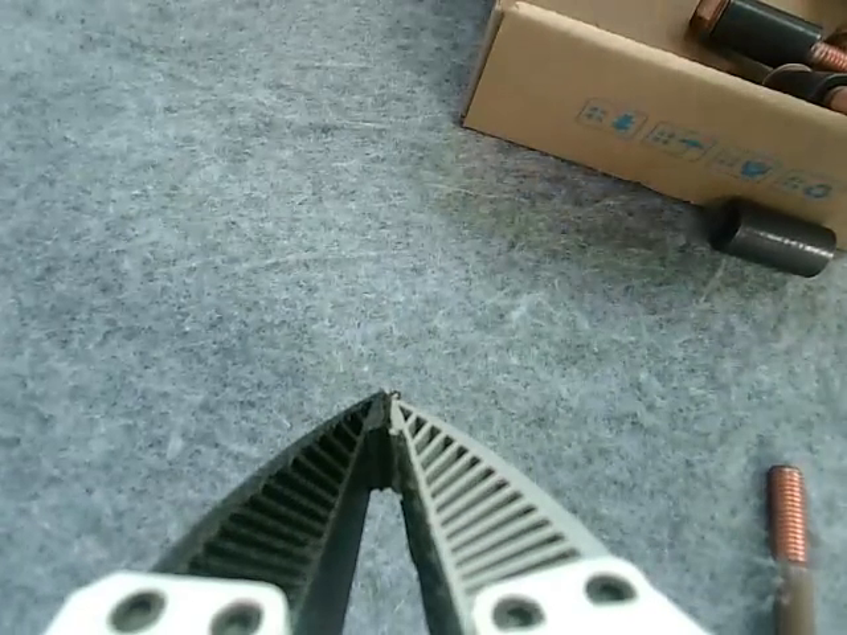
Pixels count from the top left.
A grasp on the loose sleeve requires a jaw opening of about 2cm.
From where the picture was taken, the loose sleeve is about 19cm away.
